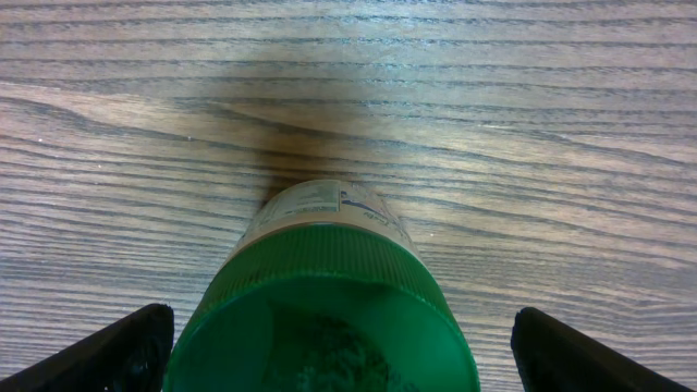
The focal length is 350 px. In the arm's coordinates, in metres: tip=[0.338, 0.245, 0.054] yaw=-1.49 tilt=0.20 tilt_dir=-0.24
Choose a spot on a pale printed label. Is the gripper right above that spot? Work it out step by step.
Pale printed label: at (320, 201)
Spot straight below the gripper: (337, 243)
Offset right in the image ≈ -0.006 m
Offset up in the image ≈ 0.028 m
Image right, in the arm's axes = (cos(yaw), sin(yaw)) = (cos(-1.49), sin(-1.49)) = (0.081, -0.997)
Image up, in the arm's axes = (-sin(yaw), cos(yaw)) = (0.997, 0.081)
Move = offset right × image right + offset up × image up = -0.006 × (0.081, -0.997) + 0.028 × (0.997, 0.081) = (0.027, 0.008) m
Goal = tip + move = (0.338, 0.245) + (0.027, 0.008) = (0.365, 0.253) m
Length of the move = √(0.027² + 0.008²) = 0.028 m
Lined up (within 0.02 m)? 0.028 ≥ 0.02, so no
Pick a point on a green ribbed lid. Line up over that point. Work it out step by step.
Green ribbed lid: at (322, 316)
Spot straight below the gripper: (337, 243)
Offset right in the image ≈ -0.006 m
Offset up in the image ≈ 0.017 m (measured parallel to the ground, though from here the point appears below the landing spot)
Image right, in the arm's axes = (cos(yaw), sin(yaw)) = (cos(-1.49), sin(-1.49)) = (0.081, -0.997)
Image up, in the arm's axes = (-sin(yaw), cos(yaw)) = (0.997, 0.081)
Move = offset right × image right + offset up × image up = -0.006 × (0.081, -0.997) + 0.017 × (0.997, 0.081) = (0.016, 0.007) m
Goal = tip + move = (0.338, 0.245) + (0.016, 0.007) = (0.354, 0.252) m
Length of the move = √(0.016² + 0.007²) = 0.017 m
Lined up already (within 0.02 m)? 0.017 < 0.02, so yes
